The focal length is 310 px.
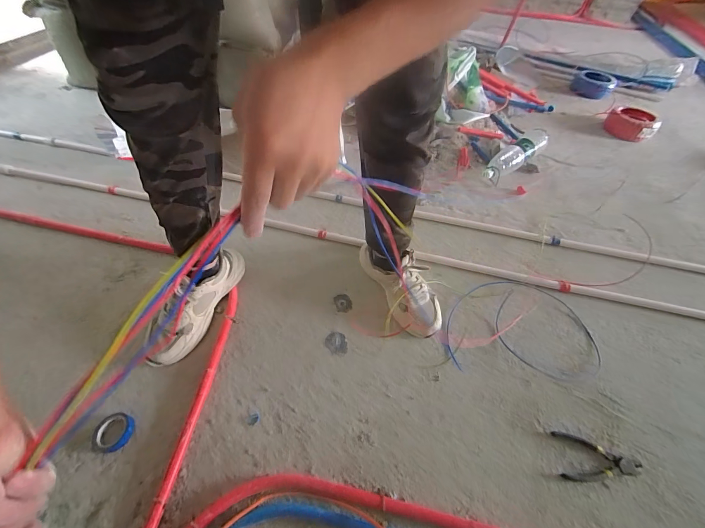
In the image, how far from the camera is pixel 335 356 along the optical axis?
700 mm

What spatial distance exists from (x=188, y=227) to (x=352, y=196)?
1.859 feet

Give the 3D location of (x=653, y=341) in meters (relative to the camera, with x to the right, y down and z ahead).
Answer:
(0.757, 0.195, 0.785)

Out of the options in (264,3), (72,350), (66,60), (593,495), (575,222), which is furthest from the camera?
(66,60)

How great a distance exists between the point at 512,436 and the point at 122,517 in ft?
2.306

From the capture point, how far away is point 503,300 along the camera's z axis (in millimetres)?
798

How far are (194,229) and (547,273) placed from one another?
0.902m

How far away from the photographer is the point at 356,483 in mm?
552

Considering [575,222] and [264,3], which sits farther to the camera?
[264,3]

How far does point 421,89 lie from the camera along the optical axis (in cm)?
42.7

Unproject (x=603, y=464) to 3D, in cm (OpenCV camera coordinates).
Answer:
(47.1, 37.6, 58.6)

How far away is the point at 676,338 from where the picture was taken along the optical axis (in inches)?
31.36

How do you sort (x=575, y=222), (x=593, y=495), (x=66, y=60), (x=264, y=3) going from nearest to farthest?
1. (x=593, y=495)
2. (x=575, y=222)
3. (x=264, y=3)
4. (x=66, y=60)

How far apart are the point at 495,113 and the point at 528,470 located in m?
1.356

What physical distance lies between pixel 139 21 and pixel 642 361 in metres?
1.128

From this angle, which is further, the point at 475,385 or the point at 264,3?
the point at 264,3

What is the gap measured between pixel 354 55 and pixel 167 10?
0.266m

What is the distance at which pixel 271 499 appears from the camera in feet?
1.736

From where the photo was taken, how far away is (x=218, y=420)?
0.606m

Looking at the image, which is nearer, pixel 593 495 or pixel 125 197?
pixel 593 495

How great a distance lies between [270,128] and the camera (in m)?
0.225

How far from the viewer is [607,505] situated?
552 mm

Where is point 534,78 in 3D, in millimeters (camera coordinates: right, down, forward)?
(997, -1016, 1710)
